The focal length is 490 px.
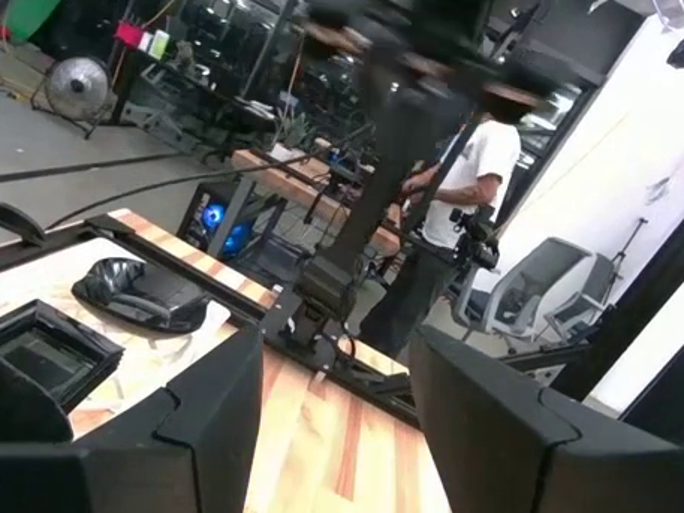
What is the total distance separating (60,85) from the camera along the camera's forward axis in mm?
3465

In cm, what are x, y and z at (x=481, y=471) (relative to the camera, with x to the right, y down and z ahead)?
(2.1, 3.3, 7.6)

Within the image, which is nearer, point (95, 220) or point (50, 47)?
point (95, 220)

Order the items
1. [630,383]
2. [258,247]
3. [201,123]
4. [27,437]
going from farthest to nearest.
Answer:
[201,123] → [630,383] → [258,247] → [27,437]

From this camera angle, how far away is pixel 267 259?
2.587 m

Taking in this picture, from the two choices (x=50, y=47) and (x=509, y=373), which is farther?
(x=50, y=47)

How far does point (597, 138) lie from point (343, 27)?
13.053 ft

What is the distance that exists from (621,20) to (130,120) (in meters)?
4.081

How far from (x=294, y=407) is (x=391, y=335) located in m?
1.582

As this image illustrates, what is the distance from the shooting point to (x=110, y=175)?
3.250 meters

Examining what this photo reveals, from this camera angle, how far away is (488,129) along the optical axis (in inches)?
75.90

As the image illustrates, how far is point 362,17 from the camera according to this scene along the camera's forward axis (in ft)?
1.155

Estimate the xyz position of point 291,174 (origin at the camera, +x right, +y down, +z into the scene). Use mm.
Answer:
(-217, -341, 2013)

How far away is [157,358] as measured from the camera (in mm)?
331

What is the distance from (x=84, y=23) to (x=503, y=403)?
512.8 cm

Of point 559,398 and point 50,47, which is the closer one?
point 559,398

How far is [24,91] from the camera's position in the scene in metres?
3.539

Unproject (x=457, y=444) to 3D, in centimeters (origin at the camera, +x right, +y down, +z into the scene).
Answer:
(1.9, 3.2, 8.4)

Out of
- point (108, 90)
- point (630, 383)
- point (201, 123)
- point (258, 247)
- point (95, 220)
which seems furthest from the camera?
point (201, 123)

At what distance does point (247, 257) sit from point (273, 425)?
1956mm

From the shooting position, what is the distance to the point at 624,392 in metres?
3.137

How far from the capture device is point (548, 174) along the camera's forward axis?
12.739 ft

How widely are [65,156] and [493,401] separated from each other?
368.7cm
